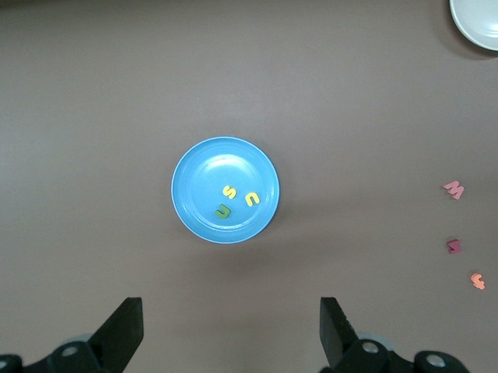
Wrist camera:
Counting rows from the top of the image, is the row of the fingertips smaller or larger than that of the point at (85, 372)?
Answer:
Smaller
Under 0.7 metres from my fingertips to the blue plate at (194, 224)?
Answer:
Yes
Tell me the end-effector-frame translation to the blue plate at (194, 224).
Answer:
0.097 metres left, 0.038 metres down, 0.403 metres forward
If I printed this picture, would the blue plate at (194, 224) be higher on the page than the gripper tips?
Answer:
Yes
